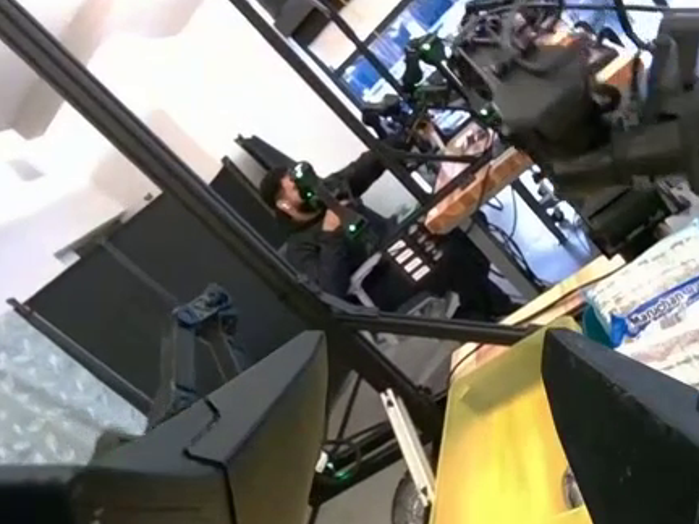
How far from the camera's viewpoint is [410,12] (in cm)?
446.4

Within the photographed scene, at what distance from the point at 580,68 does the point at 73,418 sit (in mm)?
2629

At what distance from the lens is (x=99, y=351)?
2846 mm

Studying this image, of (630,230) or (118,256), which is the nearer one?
(630,230)

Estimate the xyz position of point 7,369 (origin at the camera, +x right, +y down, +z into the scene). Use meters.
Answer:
(-1.461, 0.463, 2.377)

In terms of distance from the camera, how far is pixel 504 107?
36.2cm

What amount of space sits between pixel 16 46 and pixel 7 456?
1.945 meters

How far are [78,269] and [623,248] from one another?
9.912 feet

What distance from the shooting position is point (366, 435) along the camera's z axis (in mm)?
878

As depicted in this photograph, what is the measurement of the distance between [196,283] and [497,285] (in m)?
1.926

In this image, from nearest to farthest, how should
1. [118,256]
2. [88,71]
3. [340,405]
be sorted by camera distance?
1. [88,71]
2. [118,256]
3. [340,405]

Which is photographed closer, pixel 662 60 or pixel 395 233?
pixel 662 60

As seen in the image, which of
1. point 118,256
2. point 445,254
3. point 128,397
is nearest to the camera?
point 445,254

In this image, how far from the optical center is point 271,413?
7.2cm

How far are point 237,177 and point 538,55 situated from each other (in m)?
3.943

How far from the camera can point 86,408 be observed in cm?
253.3

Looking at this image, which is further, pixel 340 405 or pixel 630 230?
pixel 340 405

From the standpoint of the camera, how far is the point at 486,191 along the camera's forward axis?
1.597 m

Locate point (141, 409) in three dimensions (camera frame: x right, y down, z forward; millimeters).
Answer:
(-1057, 759, 2786)

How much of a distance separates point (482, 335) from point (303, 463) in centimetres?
58.9

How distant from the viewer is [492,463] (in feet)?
1.961

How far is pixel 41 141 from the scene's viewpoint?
163.80 inches

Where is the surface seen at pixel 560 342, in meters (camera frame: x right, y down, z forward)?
(0.042, 0.016, 0.101)
